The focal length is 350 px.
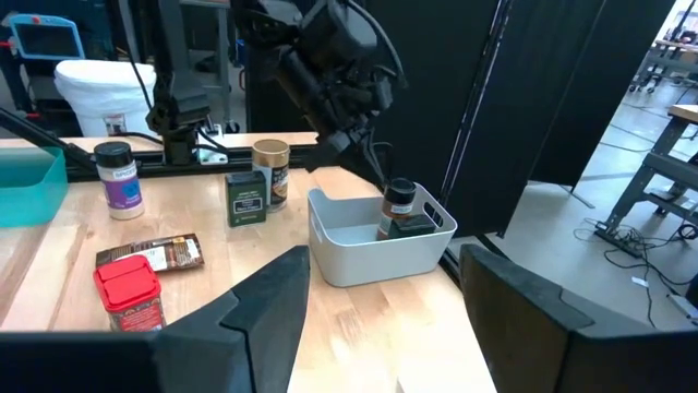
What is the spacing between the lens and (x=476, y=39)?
137.0 centimetres

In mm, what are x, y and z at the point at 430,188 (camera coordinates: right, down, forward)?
(385, -50, 1731)

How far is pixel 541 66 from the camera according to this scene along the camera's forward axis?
151.8cm

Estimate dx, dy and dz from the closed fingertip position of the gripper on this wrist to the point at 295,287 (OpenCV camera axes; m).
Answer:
(-0.024, 0.003, -0.024)

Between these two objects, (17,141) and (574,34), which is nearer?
(17,141)

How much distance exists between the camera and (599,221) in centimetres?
240.7

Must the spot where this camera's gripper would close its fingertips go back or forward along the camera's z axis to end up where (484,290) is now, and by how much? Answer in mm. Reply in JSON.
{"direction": "back", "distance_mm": 21}

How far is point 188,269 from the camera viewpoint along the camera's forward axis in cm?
46.8

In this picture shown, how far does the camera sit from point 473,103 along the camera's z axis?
1.517m

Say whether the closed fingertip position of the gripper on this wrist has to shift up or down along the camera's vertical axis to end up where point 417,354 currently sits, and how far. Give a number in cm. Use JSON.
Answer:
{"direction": "down", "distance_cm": 16.2}

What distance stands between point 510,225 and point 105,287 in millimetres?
2310

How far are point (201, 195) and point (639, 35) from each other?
279.1 centimetres

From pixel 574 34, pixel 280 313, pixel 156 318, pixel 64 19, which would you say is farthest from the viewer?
pixel 64 19

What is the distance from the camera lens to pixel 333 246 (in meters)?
0.438

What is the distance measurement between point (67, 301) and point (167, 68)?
14.35 inches

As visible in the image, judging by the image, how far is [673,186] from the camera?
243.6cm

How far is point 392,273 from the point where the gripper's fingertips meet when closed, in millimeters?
403

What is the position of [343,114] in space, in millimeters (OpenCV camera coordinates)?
(-11, -105, 441)

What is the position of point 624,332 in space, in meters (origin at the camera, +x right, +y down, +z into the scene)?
(0.045, 0.022, 0.057)

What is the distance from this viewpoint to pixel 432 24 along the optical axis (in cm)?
129.9

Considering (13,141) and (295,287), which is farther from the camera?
(13,141)

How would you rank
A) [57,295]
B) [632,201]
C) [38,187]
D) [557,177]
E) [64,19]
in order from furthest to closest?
1. [557,177]
2. [632,201]
3. [64,19]
4. [38,187]
5. [57,295]

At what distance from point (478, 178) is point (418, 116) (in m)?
0.530

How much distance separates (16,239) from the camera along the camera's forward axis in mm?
470

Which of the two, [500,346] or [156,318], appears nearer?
[500,346]

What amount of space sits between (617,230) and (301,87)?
268.0 cm

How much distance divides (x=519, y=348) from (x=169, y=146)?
0.673 meters
